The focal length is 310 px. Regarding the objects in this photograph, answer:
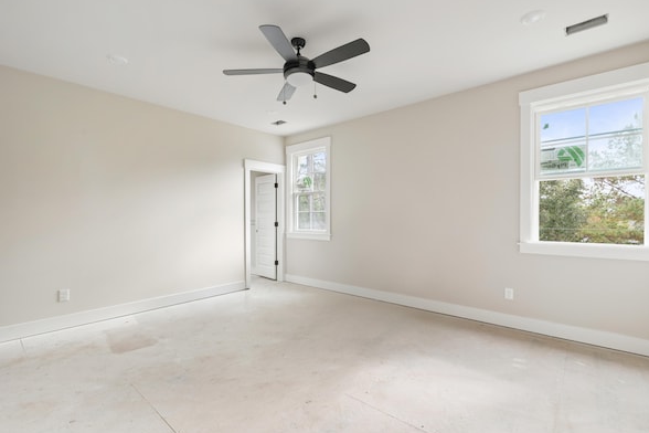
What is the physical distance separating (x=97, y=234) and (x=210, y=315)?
1.69 metres

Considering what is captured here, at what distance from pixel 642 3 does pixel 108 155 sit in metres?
5.30

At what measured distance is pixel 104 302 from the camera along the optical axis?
378 cm

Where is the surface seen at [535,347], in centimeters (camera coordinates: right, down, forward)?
(204, 127, 303)

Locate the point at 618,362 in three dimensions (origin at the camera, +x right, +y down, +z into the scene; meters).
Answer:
(2.53, 1.26, 2.72)

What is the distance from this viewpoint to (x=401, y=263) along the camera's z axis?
4485 millimetres

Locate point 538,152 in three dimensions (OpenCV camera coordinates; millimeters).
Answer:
(2317, -686, 3460)

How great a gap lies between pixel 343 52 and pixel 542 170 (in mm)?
2559

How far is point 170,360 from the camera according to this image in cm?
273

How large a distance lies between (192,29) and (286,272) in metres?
4.37

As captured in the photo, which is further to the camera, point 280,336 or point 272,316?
point 272,316

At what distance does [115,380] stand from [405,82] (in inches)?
160

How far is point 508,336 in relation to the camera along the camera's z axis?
3306mm

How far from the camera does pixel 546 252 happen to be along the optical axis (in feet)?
11.0

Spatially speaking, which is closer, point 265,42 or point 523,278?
point 265,42

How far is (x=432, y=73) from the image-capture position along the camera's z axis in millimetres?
3462

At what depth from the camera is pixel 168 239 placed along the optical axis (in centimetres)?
442

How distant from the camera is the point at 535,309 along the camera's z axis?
3.41 metres

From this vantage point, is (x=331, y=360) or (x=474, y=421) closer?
(x=474, y=421)

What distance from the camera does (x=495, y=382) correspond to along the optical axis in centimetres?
239

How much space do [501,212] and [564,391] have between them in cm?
191

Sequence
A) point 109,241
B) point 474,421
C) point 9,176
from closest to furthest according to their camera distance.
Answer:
point 474,421, point 9,176, point 109,241

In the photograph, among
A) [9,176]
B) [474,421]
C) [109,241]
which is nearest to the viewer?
[474,421]
